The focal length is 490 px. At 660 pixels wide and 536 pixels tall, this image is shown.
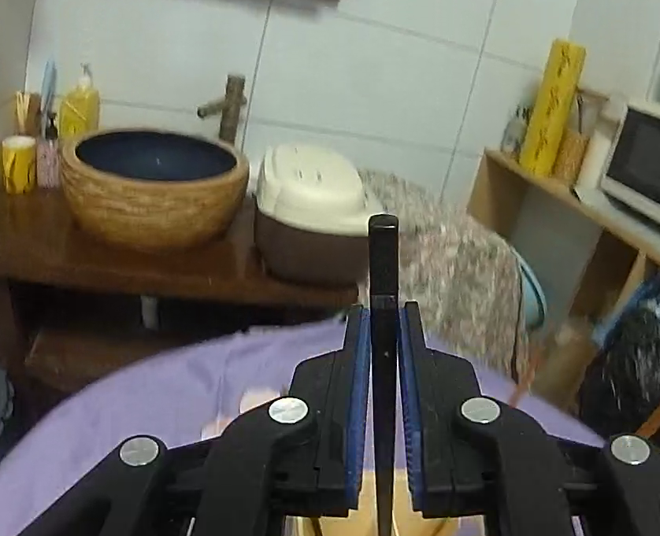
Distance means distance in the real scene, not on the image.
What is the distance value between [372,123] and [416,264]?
19.09 inches

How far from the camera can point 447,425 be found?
7.4 cm

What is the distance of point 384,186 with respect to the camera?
1129 millimetres

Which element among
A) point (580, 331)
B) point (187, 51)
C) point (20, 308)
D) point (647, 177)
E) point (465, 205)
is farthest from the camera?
point (465, 205)

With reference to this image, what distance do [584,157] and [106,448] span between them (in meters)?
1.177

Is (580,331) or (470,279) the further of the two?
(580,331)

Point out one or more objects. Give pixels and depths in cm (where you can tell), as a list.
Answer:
- black chopstick (383, 265)
- purple tablecloth (84, 462)
- basin (155, 179)
- wooden washstand (108, 257): 78.8 cm
- rice cooker (305, 210): 76.3 cm

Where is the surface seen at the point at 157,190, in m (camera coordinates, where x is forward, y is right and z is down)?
(0.743, -0.283, -0.117)

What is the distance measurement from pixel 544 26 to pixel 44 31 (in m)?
1.359

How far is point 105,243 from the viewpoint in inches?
32.31

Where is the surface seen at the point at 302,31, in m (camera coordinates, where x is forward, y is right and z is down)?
(1.059, -0.075, -0.560)

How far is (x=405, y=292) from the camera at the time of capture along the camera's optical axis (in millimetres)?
910

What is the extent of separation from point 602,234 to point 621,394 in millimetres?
489

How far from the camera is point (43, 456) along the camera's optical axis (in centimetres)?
41.3

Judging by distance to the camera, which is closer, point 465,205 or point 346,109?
point 346,109

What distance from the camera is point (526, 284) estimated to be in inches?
46.03

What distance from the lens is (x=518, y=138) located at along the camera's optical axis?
1.252m

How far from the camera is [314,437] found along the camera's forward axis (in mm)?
75
